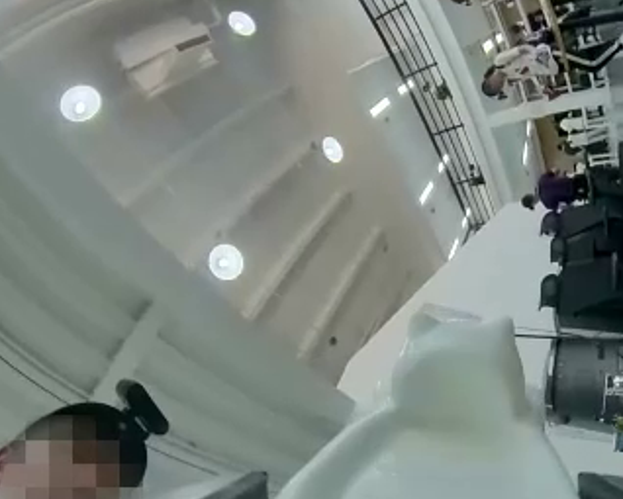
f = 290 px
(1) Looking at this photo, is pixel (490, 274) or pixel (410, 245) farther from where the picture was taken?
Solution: pixel (410, 245)
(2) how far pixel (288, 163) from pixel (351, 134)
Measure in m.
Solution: 1.67 m
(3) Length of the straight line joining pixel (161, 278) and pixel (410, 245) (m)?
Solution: 7.61 m
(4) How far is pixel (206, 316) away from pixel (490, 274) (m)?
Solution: 3.04 m
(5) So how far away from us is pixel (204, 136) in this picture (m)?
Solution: 5.55 m
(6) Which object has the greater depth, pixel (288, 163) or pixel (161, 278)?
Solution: pixel (288, 163)
